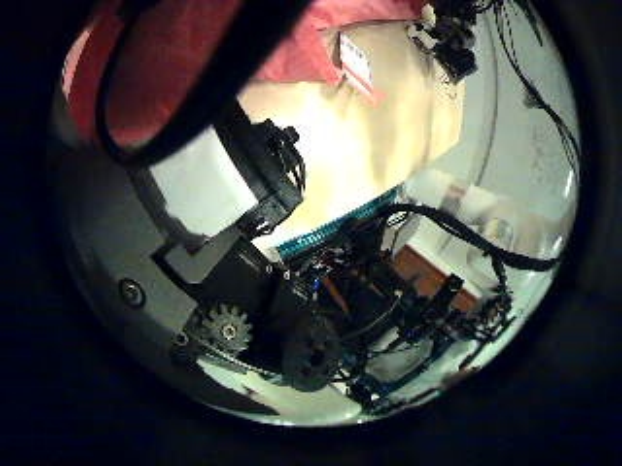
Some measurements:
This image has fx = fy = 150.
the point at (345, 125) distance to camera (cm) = 16.2
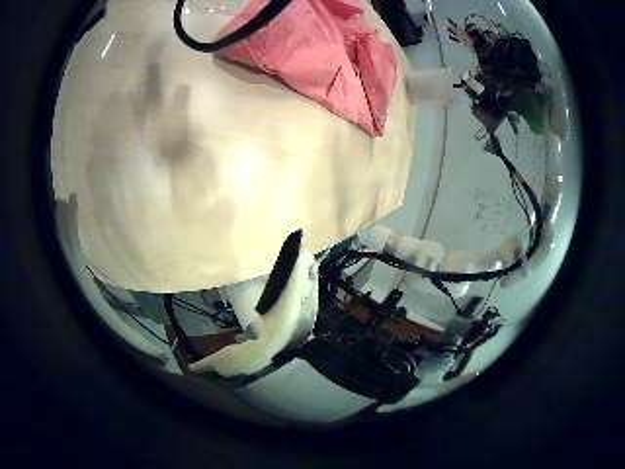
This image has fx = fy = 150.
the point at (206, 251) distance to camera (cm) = 15.8
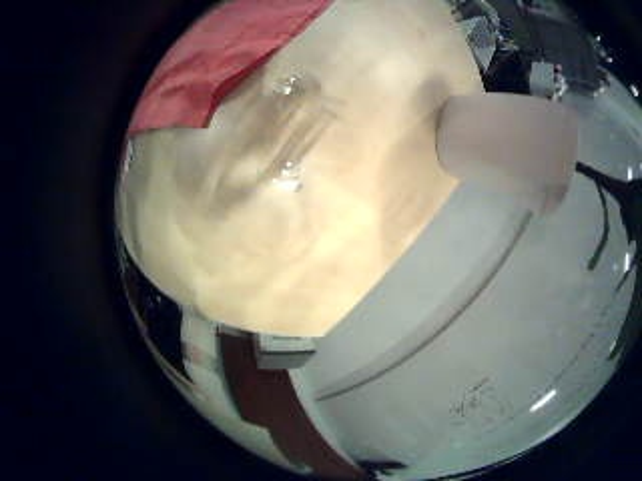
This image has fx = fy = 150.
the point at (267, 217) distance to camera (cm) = 15.5
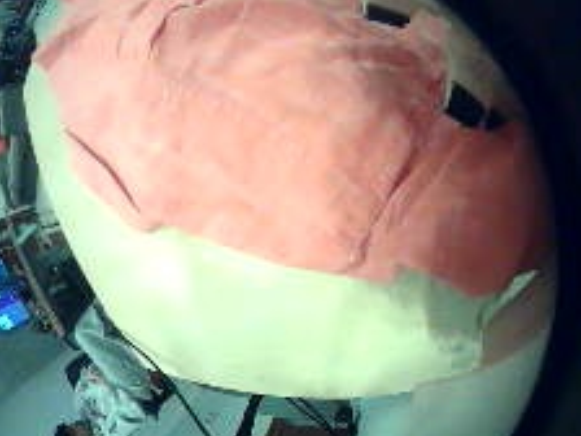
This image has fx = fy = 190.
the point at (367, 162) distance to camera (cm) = 10.5
